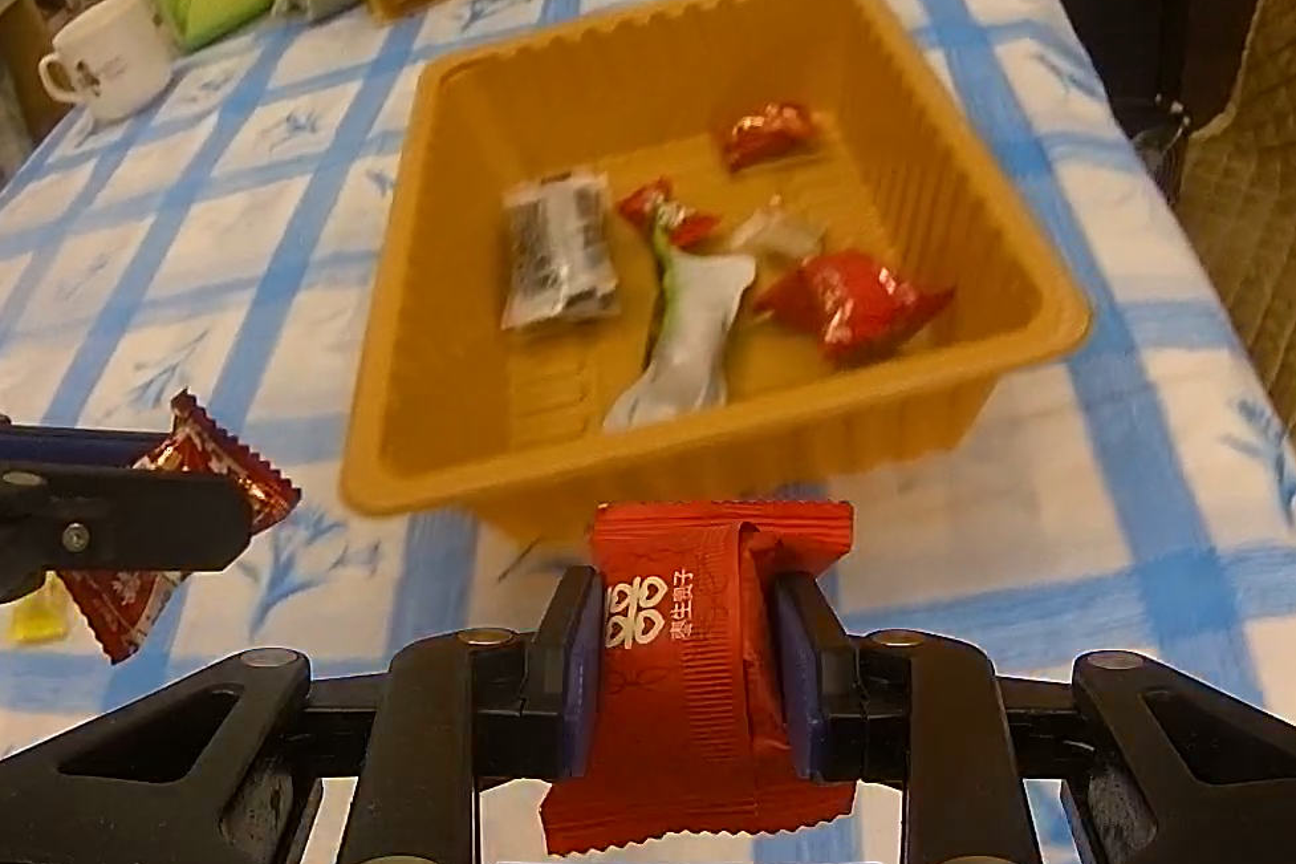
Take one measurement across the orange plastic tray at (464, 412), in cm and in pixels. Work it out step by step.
Real span ≈ 21.8 cm
Edge pixels: (367, 323), (1004, 179)
Span in the image = √((1004 - 367)² + (323 - 179)²) = 653 px
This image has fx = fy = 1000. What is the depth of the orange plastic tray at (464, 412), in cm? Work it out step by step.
Distance = focal length × real span / span in the image = 1000 × 21.8 / 653 = 33.4 cm
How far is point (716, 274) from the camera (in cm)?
37.8
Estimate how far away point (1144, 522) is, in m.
0.287
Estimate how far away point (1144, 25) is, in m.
1.052
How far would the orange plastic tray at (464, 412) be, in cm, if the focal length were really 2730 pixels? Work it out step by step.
Distance = focal length × real span / span in the image = 2730 × 21.8 / 653 = 91.1 cm
